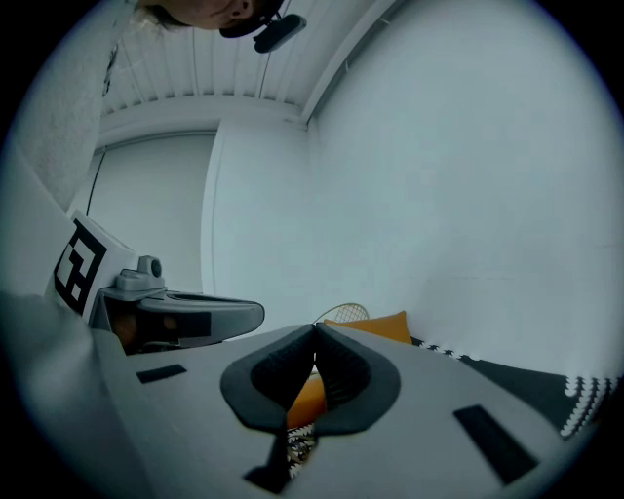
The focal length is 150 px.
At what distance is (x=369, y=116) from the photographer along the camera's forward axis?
0.82 m

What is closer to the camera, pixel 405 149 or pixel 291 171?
pixel 405 149

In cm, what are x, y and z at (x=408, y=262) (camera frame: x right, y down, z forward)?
(44.1, 6.3, 63.8)

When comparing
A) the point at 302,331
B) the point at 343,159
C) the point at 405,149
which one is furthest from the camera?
the point at 343,159

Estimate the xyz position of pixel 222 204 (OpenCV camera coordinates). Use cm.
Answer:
(-84.9, -41.4, 118.6)

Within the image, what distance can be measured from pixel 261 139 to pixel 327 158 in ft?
2.62

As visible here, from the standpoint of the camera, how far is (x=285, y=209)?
1.41 m

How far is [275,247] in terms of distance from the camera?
1329mm

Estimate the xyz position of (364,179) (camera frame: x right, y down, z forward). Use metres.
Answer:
(0.323, -0.467, 0.909)

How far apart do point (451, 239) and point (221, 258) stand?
1.51 meters

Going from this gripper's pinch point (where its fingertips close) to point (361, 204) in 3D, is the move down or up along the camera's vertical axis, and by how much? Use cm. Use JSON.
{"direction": "up", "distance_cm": 35.5}

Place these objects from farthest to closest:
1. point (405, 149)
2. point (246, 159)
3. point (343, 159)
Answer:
point (246, 159) → point (343, 159) → point (405, 149)

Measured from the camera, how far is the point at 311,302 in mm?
1384

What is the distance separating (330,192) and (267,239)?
707 mm

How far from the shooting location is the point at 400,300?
658 millimetres

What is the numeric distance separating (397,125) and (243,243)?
142.2 cm

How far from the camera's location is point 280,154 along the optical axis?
1.46 meters

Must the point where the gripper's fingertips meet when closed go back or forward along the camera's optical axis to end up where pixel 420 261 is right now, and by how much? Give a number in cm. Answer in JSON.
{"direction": "forward", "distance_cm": 47.5}

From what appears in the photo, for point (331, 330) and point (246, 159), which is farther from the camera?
point (246, 159)

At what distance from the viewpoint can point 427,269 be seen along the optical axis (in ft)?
1.80

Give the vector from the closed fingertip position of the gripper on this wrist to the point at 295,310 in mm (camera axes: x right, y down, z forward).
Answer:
(-181, 523, 1219)

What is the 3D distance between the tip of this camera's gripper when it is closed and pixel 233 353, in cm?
6.1

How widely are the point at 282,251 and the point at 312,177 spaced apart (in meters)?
0.89

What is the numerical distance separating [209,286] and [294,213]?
3.371ft

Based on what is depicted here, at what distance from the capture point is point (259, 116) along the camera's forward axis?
138.3 centimetres

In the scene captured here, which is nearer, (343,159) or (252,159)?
(343,159)

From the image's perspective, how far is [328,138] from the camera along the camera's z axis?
132.7cm
